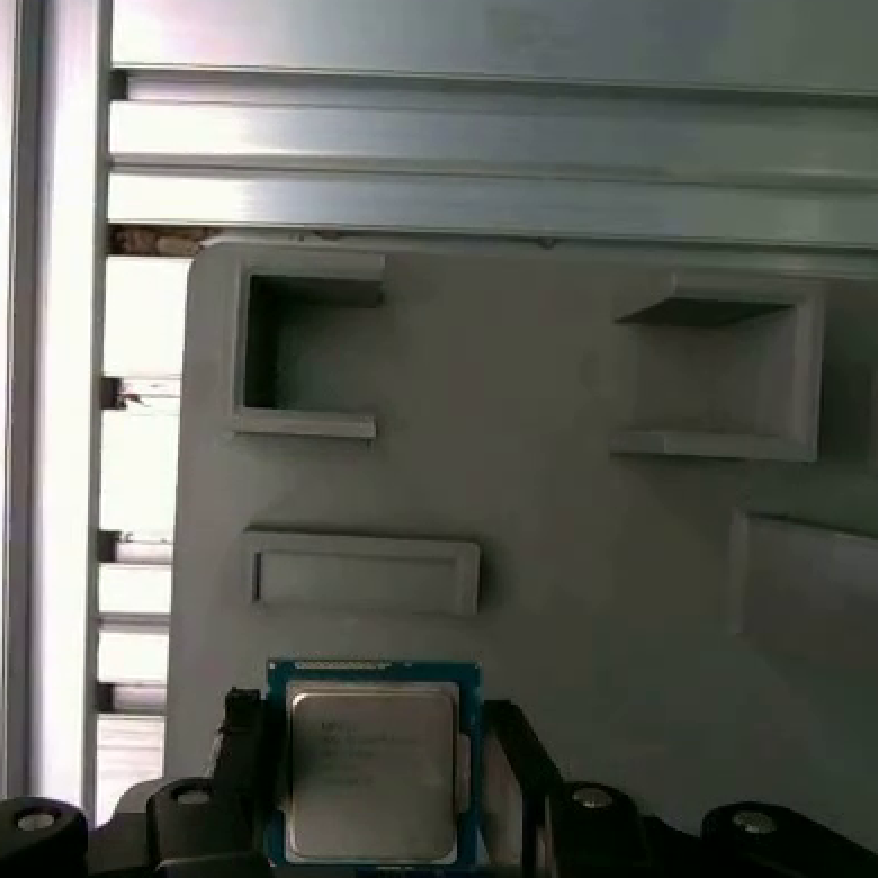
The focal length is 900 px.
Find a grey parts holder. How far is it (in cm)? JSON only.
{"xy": [298, 305], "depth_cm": 22.3}
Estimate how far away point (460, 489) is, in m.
0.225
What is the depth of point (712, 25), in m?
0.230
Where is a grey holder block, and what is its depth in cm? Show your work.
Pixel: (298, 570)
Endpoints: (247, 569), (478, 579)
Size in pixels = √((478 - 247)² + (579 - 569)²) = 231 px
Real size ≈ 5.6 cm
Distance = focal length × real size / size in pixels = 900 × 5.6 / 231 = 21.8 cm
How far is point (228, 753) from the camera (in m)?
0.132
